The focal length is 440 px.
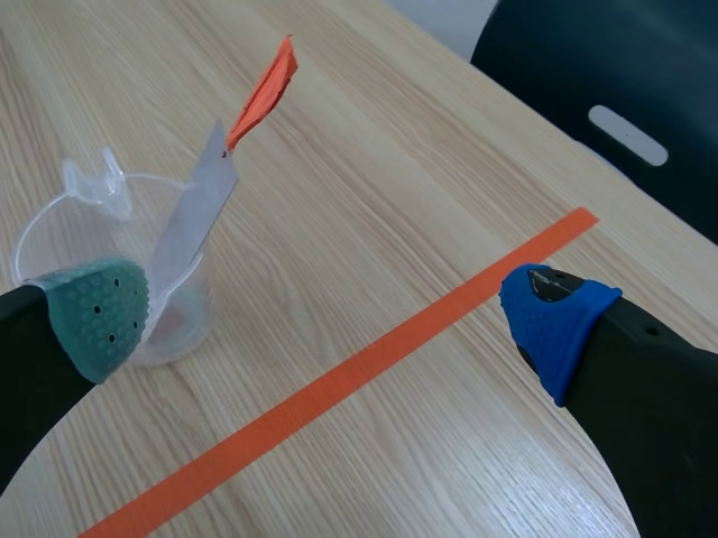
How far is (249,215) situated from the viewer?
34.6 centimetres

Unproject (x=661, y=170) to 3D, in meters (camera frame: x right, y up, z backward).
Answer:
(0.349, 0.114, -0.513)

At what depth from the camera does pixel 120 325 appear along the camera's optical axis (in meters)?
0.10

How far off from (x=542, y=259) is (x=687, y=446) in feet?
0.96

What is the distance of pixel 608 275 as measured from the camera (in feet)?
1.11

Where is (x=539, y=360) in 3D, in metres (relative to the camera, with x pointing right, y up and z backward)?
(0.040, -0.022, -0.102)

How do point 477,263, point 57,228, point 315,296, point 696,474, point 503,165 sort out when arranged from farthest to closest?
1. point 503,165
2. point 477,263
3. point 315,296
4. point 57,228
5. point 696,474

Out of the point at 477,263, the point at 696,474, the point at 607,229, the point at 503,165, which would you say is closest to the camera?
the point at 696,474

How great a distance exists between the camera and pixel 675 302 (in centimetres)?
33.0

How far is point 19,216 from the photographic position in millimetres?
330

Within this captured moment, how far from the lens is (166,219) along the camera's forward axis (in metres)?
0.26

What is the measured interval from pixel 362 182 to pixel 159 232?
16.9 cm

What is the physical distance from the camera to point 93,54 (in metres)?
0.44

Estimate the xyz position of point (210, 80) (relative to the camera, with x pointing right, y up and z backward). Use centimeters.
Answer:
(-15.6, 18.7, -43.6)

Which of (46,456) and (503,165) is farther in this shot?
(503,165)

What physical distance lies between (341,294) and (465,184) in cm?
15.3

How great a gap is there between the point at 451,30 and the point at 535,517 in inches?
24.02

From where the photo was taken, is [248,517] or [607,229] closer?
[248,517]

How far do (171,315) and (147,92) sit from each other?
0.27 meters

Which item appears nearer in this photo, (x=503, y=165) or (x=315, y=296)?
(x=315, y=296)

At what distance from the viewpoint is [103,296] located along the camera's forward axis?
0.09 m

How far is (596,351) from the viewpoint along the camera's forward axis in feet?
0.28
